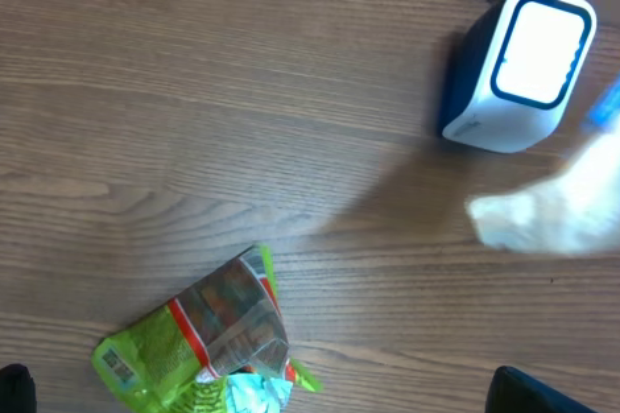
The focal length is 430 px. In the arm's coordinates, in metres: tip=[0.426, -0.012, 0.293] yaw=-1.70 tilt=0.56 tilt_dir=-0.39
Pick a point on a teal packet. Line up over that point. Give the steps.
Teal packet: at (256, 393)
Where the gripper would land: (200, 305)
Gap right in the picture: about 0.044 m
Gap up in the picture: about -0.069 m
Picture right, in the arm's axes = (cos(yaw), sin(yaw)) = (cos(-1.70), sin(-1.70)) = (-0.129, -0.992)
Picture up, in the arm's axes = (-sin(yaw), cos(yaw)) = (0.992, -0.129)
Move = gap right * picture right + gap up * picture up = 0.044 * (-0.129, -0.992) + (-0.069) * (0.992, -0.129) = (-0.074, -0.035) m
New position = tip + move = (0.426, -0.012) + (-0.074, -0.035) = (0.352, -0.047) m
Length of the move = sqrt((-0.074)^2 + (-0.035)^2) = 0.082 m
Already lined up (within 0.02 m)? 0.082 >= 0.02, so no
